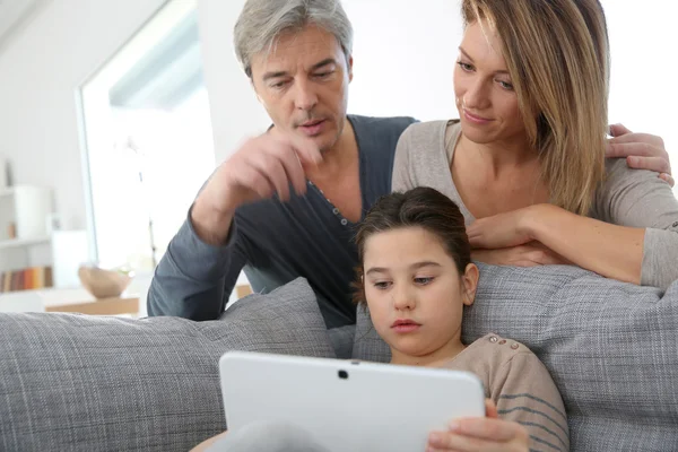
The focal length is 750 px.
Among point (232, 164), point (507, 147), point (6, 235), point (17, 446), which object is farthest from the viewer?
point (6, 235)

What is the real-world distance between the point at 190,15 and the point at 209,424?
174 inches

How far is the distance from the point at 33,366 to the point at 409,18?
2.30m

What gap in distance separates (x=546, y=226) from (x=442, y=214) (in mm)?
178

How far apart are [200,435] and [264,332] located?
9.2 inches

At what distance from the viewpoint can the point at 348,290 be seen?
171cm

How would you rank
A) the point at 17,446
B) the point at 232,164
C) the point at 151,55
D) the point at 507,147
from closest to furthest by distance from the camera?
the point at 17,446, the point at 232,164, the point at 507,147, the point at 151,55

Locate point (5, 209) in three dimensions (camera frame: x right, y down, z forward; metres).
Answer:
(-3.23, -0.16, 7.23)

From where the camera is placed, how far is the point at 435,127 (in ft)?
5.26

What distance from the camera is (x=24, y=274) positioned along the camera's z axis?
21.6 ft

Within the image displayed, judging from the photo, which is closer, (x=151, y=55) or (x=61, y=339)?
(x=61, y=339)

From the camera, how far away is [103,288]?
3803mm

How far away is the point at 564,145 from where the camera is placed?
1.34 metres

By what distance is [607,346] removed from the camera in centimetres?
110

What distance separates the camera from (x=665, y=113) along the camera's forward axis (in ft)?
7.14

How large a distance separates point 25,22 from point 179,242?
21.1ft

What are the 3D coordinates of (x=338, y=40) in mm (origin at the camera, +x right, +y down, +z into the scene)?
(-1, -419, 1689)

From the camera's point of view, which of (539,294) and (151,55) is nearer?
(539,294)

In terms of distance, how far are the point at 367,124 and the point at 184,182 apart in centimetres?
392

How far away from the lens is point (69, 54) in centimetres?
626

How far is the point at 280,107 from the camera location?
1.62 metres

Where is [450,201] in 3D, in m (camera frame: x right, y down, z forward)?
(0.20, -0.04, 1.37)
